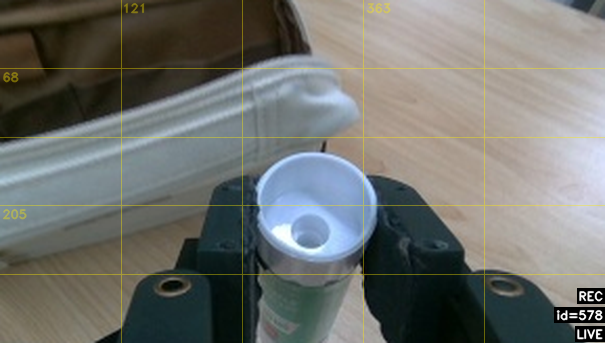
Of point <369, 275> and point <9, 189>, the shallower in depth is point <369, 275>.
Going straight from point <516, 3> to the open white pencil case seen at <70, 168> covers 38.1 cm.
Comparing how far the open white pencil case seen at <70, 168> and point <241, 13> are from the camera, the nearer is the open white pencil case seen at <70, 168>.
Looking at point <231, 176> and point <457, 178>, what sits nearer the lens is point <231, 176>.
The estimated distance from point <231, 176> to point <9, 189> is 7.3 cm.
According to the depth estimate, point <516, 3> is 39.0 cm from the camera.
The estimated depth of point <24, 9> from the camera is 18.1 cm.
